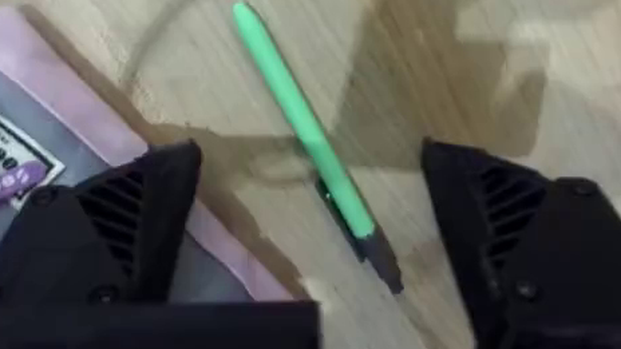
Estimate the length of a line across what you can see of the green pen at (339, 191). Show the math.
Actual size ≈ 14.7 cm
Endpoints: (234, 6), (397, 293)
Size in the image = sqrt((397 - 234)^2 + (293 - 6)^2) = 330 px
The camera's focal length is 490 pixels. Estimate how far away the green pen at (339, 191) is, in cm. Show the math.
Distance from the camera = focal length * actual size / size in the image = 490 * 14.7 / 330 = 21.8 cm
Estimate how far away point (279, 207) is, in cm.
22.6
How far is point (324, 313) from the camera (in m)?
0.24
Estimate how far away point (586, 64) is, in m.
0.19
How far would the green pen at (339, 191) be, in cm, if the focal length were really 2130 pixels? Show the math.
Distance from the camera = focal length * actual size / size in the image = 2130 * 14.7 / 330 = 94.9 cm
